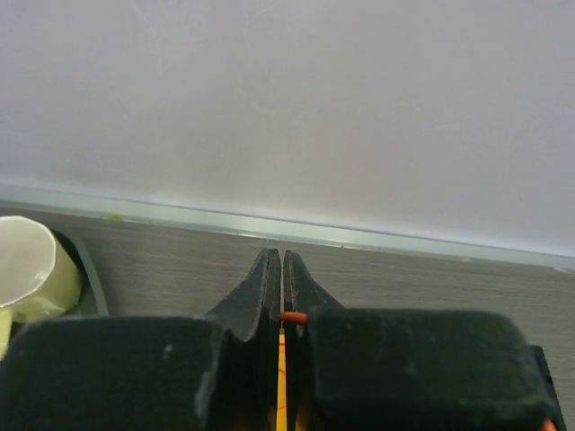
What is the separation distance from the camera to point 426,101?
30.6cm

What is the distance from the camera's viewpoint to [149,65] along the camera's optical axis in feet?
0.945

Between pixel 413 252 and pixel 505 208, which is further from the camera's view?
pixel 413 252

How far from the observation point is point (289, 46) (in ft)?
0.872

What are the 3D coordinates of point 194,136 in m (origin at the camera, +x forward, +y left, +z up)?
(0.362, 0.097, 0.084)

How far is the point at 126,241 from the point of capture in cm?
44.0

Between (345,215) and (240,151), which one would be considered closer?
(240,151)

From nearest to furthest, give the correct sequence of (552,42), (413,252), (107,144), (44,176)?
(552,42) → (107,144) → (44,176) → (413,252)

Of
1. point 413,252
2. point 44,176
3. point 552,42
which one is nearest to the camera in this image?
point 552,42

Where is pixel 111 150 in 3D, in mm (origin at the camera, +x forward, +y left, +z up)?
(390, 196, 75)

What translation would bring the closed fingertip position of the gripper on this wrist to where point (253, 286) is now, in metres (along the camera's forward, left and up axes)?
(-0.049, 0.006, -0.002)

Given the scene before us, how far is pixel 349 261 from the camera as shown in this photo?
1.592 ft

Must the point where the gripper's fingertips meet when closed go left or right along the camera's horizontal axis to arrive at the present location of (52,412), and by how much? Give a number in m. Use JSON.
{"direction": "left", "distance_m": 0.016}

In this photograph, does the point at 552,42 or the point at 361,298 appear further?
the point at 361,298

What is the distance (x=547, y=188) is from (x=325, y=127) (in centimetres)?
28.4

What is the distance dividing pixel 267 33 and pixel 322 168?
17.2cm

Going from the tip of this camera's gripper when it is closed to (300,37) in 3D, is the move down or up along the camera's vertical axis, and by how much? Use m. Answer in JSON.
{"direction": "up", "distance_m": 0.151}

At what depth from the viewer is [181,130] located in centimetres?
35.6

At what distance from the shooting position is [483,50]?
0.260 meters

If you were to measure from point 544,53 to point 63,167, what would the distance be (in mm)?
495

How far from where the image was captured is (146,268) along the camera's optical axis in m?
0.429

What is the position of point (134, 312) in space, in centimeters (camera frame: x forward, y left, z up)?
(40.3, 17.7, -11.0)

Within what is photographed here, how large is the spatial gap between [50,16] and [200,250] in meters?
0.280

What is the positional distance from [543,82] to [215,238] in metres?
0.378

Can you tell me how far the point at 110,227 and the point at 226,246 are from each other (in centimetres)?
14.7

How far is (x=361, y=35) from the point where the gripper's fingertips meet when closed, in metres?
0.193

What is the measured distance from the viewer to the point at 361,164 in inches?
15.42
